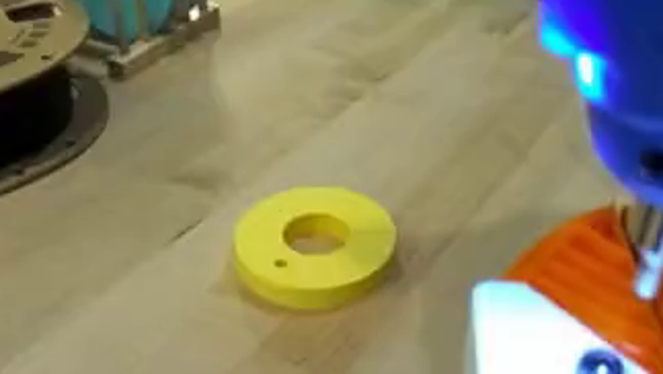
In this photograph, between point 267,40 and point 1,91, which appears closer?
point 1,91

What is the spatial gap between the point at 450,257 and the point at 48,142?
0.28 meters

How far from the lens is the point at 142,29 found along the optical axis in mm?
617

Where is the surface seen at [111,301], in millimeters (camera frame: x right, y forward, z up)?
(-112, 406, -59)

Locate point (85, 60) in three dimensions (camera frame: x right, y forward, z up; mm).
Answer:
(-191, 624, 99)

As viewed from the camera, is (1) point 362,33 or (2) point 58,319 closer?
(2) point 58,319

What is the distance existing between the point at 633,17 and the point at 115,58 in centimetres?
56.2

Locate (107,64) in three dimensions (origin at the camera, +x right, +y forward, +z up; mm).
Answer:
(-168, 604, 93)

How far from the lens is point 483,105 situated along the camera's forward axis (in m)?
0.57

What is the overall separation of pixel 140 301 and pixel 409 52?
1.112 ft

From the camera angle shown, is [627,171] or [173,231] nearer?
[627,171]

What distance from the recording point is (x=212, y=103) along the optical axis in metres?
0.57

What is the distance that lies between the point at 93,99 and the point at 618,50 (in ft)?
1.76

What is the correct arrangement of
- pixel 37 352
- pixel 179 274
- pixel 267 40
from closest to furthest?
pixel 37 352, pixel 179 274, pixel 267 40

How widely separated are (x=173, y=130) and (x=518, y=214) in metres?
0.25

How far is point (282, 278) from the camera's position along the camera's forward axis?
39.2cm

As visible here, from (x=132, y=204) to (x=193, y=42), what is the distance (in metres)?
0.23

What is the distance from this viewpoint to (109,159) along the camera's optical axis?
1.688 feet

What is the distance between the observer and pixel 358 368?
0.36m

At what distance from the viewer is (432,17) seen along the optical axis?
70.2 centimetres

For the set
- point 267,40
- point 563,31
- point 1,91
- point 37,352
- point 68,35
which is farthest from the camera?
point 267,40

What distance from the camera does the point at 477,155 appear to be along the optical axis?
511mm

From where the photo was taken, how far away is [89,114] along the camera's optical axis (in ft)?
1.82
